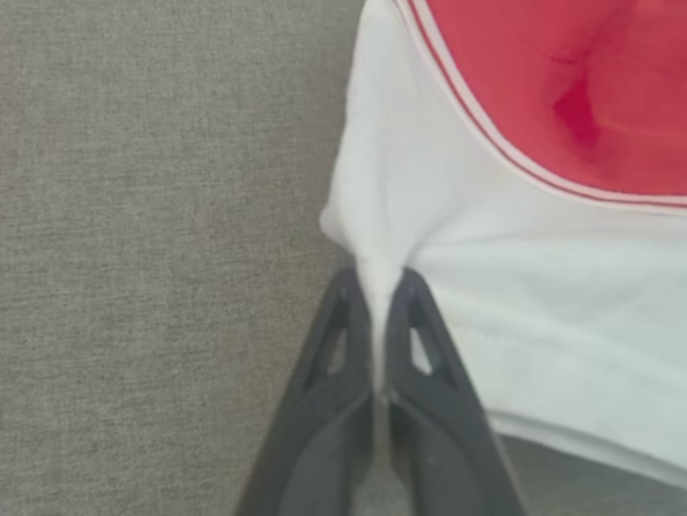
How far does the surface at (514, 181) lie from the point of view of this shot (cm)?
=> 15.8
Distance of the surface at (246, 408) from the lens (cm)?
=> 17.4
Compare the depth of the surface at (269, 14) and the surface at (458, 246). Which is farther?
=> surface at (269, 14)
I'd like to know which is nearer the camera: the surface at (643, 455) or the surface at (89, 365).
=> surface at (643, 455)
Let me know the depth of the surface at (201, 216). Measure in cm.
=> 19.6
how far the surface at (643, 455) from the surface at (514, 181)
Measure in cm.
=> 6.7
